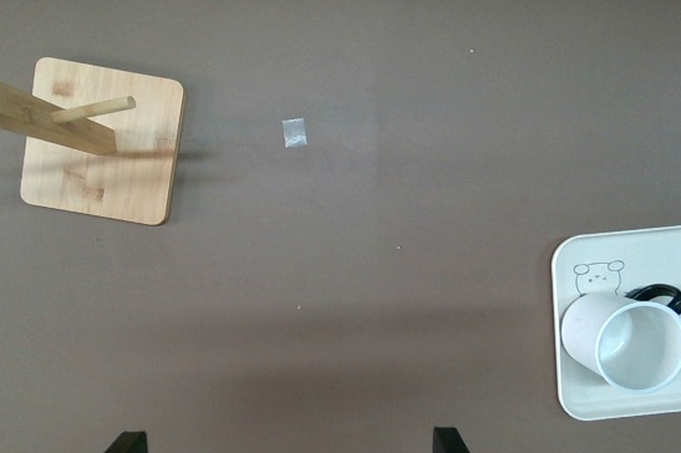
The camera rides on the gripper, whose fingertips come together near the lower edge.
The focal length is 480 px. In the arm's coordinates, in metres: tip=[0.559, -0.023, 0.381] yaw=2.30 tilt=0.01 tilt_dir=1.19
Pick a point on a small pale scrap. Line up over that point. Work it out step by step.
Small pale scrap: at (294, 133)
Where the gripper would land: (313, 278)
Gap right in the image: about -0.017 m
Gap up in the image: about 0.161 m
Image right, in the arm's axes = (cos(yaw), sin(yaw)) = (cos(2.30), sin(2.30)) = (-0.666, 0.746)
Image up, in the arm's axes = (-sin(yaw), cos(yaw)) = (-0.746, -0.666)
Move = gap right * image right + gap up * image up = -0.017 * (-0.666, 0.746) + 0.161 * (-0.746, -0.666) = (-0.109, -0.120) m
Target = tip + move = (0.559, -0.023) + (-0.109, -0.120) = (0.450, -0.143) m
Distance to move = sqrt((-0.109)^2 + (-0.120)^2) = 0.162 m
Lined up to begin with (within 0.02 m)? 0.162 >= 0.02, so no
